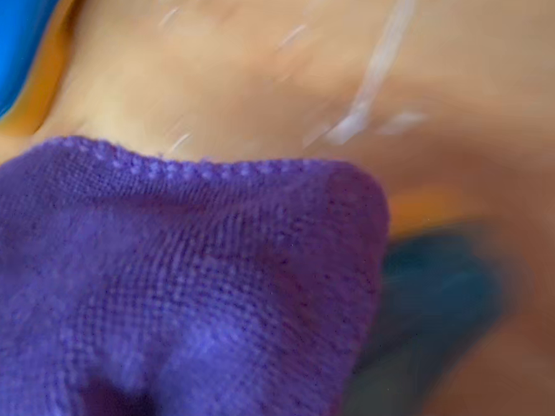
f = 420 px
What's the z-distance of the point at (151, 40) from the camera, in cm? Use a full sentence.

The camera sees the point at (151, 40) at a depth of 26.4 centimeters.

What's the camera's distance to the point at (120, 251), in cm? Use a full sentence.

The point at (120, 251) lies at roughly 7.2 centimeters from the camera.

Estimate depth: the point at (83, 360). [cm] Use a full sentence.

The camera sees the point at (83, 360) at a depth of 6.1 centimeters.

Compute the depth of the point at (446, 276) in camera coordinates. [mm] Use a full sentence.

The distance between the lens and the point at (446, 276) is 191 millimeters.

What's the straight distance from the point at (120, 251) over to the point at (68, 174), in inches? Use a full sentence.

In the real scene, the point at (120, 251) and the point at (68, 174) are separated by 0.9 inches, point to point.

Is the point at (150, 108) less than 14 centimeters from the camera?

no

